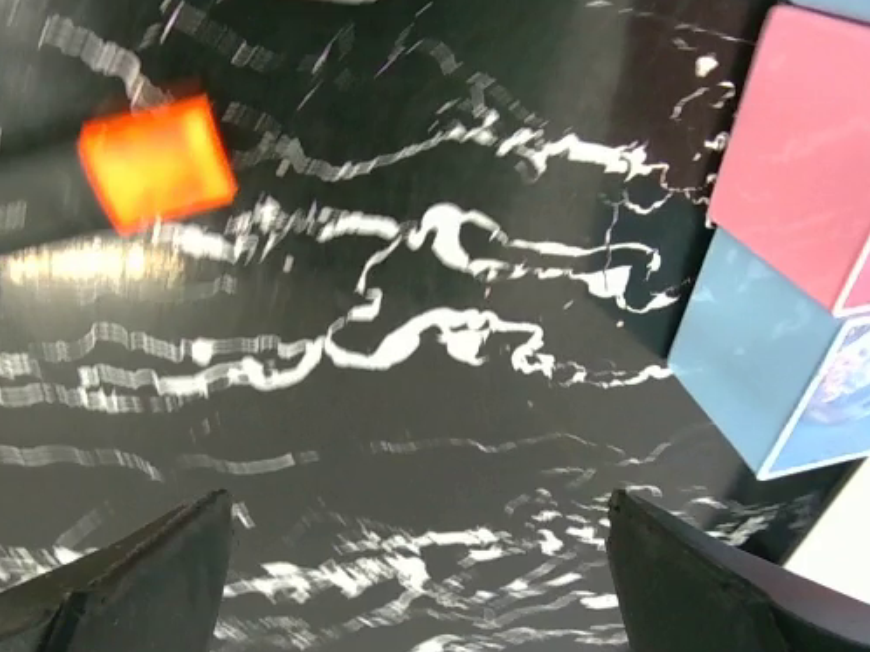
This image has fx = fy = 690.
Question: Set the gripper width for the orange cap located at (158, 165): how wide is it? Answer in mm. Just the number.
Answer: 35

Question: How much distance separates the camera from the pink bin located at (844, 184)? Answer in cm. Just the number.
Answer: 19.7

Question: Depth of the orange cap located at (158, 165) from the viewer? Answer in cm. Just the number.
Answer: 17.8

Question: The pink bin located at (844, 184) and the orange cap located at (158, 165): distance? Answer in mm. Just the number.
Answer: 193

